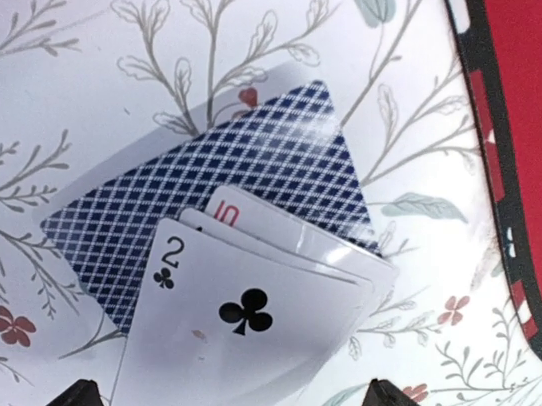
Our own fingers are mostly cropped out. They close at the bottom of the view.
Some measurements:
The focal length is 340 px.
how far forward must the claw go to be level with the card at pixel (236, 328)
I need it in mm.

14 mm.

what's the side-to-side gap from the fingers to the card at pixel (236, 328)
I need it in mm.

Right by 1 mm.

wrist camera: gripper needs up or down to point at the card at pixel (236, 328)?

Up.

